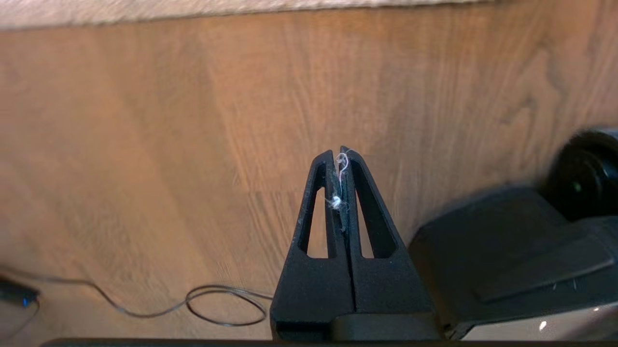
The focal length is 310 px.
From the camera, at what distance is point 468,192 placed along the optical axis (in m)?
0.515

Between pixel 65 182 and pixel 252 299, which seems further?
pixel 252 299

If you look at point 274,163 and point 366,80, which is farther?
point 274,163

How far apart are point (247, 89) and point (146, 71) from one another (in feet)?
0.427

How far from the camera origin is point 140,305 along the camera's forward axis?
86.5 cm

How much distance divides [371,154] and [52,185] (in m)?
0.562

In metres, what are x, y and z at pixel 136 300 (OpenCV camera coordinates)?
(-0.470, 0.335, 0.848)

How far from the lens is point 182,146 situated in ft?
1.576

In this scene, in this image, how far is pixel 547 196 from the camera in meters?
0.490

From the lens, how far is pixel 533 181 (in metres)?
0.494

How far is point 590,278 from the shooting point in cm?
27.7

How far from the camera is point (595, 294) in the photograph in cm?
27.2

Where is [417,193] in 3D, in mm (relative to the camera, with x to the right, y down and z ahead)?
(181, 27, 523)

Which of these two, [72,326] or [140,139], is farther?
[72,326]

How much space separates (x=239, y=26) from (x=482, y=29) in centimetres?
27.3

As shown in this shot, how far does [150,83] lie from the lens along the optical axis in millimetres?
409

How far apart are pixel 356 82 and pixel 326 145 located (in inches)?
4.16

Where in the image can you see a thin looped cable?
(212, 306)
